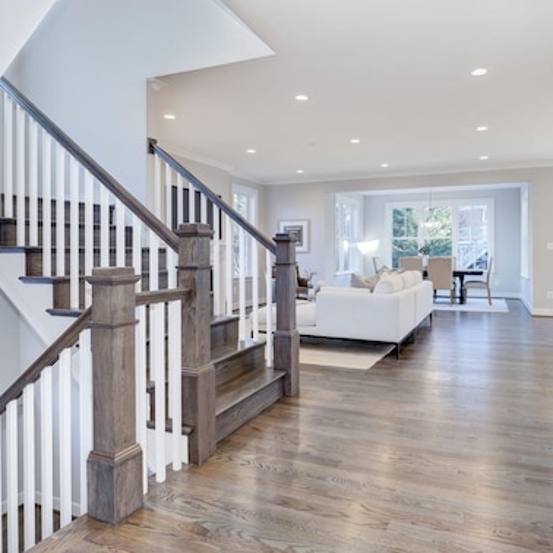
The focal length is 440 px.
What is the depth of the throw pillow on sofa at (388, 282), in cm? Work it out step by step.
Edge pixels: (373, 288), (404, 285)
Physical size ≈ 34.1 cm
Apparent size = sqrt((404 - 373)^2 + (288 - 285)^2) = 31 px
Depth = focal length * physical size / apparent size = 440 * 34.1 / 31 = 484.0 cm
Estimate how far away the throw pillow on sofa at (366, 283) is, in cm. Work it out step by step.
Edge pixels: (350, 277), (379, 280)
Physical size ≈ 36.4 cm
Apparent size = sqrt((379 - 350)^2 + (280 - 277)^2) = 29 px
Depth = focal length * physical size / apparent size = 440 * 36.4 / 29 = 552.3 cm
